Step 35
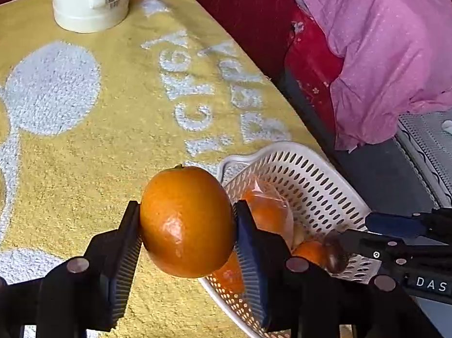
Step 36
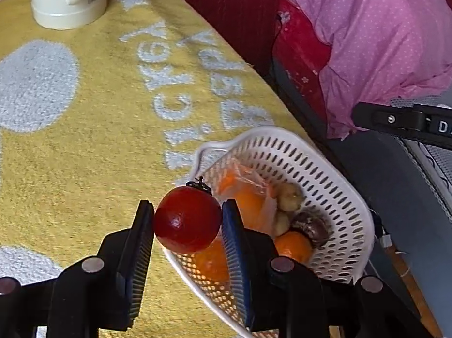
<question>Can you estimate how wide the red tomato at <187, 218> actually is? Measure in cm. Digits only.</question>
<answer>2.9</answer>
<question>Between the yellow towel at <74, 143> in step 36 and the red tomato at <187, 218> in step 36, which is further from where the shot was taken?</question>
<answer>yellow towel</answer>
